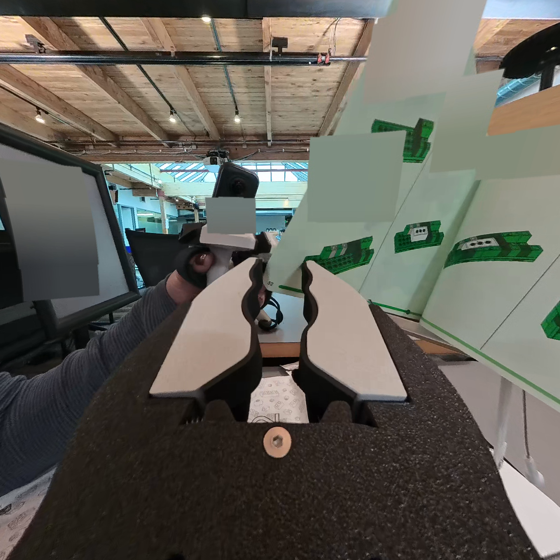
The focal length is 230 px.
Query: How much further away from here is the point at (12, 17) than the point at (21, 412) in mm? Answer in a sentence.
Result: The point at (12, 17) is 2279 mm farther back.
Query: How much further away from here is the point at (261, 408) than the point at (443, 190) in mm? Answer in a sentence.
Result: The point at (261, 408) is 123 mm farther back.
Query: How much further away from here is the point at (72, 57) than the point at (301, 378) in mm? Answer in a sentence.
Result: The point at (72, 57) is 2574 mm farther back.
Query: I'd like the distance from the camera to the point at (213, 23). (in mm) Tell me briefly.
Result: Looks like 2692 mm.
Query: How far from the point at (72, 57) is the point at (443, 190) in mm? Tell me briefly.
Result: Roughly 4245 mm.
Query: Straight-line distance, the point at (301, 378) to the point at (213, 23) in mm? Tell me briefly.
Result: 4031 mm
